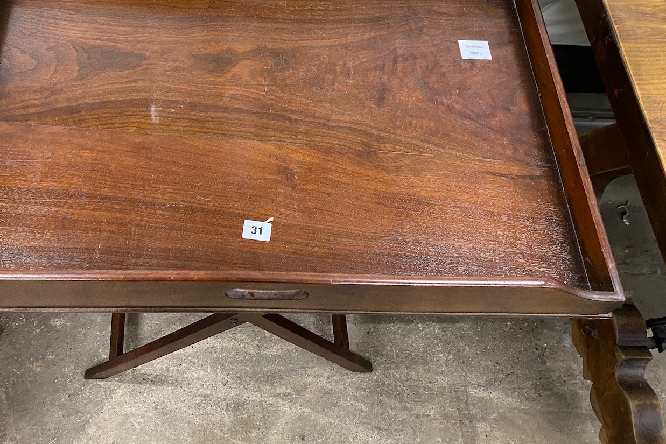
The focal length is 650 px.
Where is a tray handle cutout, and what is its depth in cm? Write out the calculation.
Position in the image: (265, 294)
Endpoints: (224, 293), (308, 295)
Span in pixels = sqrt((308 - 224)**2 + (295 - 293)**2) = 84 px
Actual span ~ 8.8 cm
Distance from the camera = focal length * actual span / span in pixels = 650 * 8.8 / 84 = 68.1 cm
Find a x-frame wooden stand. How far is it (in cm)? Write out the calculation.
Position in the image: (224, 325)
Endpoints: (88, 368), (348, 336)
Span in pixels = sqrt((348 - 88)**2 + (368 - 336)**2) = 262 px
Actual span ~ 39.8 cm
Distance from the camera = focal length * actual span / span in pixels = 650 * 39.8 / 262 = 98.7 cm
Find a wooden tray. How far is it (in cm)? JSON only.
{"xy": [239, 131], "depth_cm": 79.1}
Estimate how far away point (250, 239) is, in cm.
72.4
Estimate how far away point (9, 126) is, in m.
0.770
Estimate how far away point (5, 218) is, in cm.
71.6
